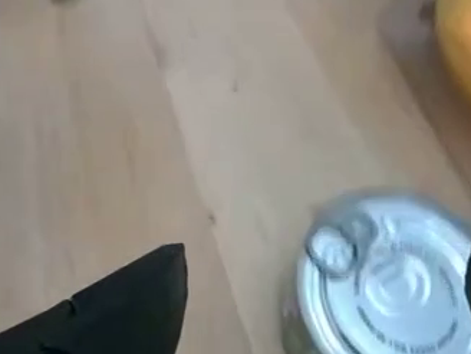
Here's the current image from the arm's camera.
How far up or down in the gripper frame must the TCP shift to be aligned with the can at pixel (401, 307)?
Down 5.2 centimeters.

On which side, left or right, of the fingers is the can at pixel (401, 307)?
Right.

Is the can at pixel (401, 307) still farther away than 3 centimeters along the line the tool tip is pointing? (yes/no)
Yes.

